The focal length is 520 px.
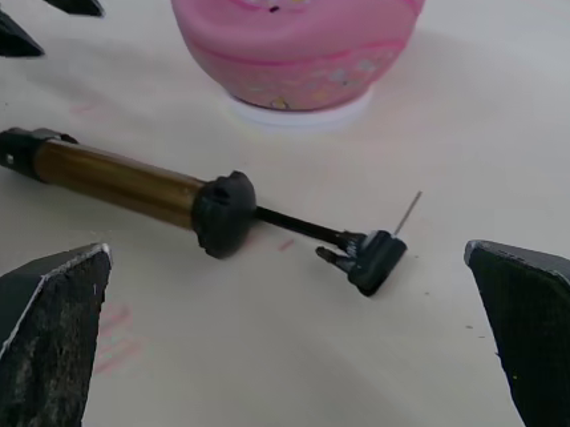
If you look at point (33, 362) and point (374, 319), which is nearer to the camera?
point (33, 362)

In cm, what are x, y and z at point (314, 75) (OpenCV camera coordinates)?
(1.7, -8.3, 31.8)

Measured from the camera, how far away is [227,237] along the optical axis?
257 mm

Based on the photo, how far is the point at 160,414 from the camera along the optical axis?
0.202 metres

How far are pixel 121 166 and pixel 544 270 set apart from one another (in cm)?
24.8

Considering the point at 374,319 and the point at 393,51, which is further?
the point at 393,51

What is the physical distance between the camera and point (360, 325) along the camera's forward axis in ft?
0.769

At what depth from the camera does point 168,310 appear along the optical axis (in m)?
0.243

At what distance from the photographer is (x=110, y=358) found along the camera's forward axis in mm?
221

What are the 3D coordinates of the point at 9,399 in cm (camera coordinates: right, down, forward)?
(-3.2, 2.2, 5.8)

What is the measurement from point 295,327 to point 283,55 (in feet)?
0.526

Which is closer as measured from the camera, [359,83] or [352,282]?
[352,282]

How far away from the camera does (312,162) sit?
1.091ft

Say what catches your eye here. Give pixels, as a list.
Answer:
- needle [408,213]

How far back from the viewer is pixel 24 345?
0.062 meters

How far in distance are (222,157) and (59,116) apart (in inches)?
5.69

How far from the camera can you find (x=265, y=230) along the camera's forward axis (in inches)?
11.21

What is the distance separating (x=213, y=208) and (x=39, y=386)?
0.187 metres
